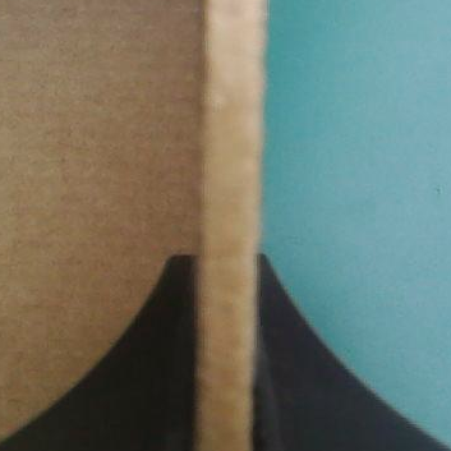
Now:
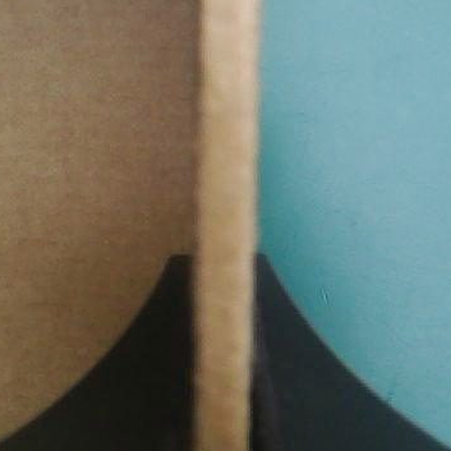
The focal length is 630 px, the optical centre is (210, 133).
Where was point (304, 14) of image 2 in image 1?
[305, 165]
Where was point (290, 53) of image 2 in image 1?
[293, 191]
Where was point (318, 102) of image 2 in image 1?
[310, 228]
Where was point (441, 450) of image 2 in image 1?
on the gripper
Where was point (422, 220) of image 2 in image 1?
[380, 324]
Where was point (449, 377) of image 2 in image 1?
out of view
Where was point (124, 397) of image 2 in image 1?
on the gripper
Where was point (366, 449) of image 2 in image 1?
on the gripper
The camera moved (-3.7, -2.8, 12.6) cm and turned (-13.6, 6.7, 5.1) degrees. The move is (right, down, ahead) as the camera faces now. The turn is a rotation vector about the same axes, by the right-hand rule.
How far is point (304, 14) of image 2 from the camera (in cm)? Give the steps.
Match in image 1: (305, 165)
Lens distortion: small
Without the rotation = (305, 165) rotated by (13.6, -6.7, -5.1) degrees = (227, 9)
Disparity in x = 227 - 304 = -77 px
Pixels from centre = 227 - 210 = 17 px
Depth = (focal length × move right - pixels from centre × move ahead) / disparity = (630 × (-3.7) - 17 × 12.6) / (-77) = (-2331 - 214.2) / (-77) = -2545.2 / (-77) = 33.1 cm
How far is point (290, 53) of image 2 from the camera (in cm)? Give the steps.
Match in image 1: (293, 191)
Lens distortion: small
Without the rotation = (293, 191) rotated by (13.6, -6.7, -5.1) degrees = (217, 36)
Disparity in x = 217 - 290 = -73 px
Pixels from centre = 217 - 210 = 7 px
Depth = (focal length × move right - pixels from centre × move ahead) / disparity = (630 × (-3.7) - 7 × 12.6) / (-73) = (-2331 - 88.2) / (-73) = -2419.2 / (-73) = 33.1 cm
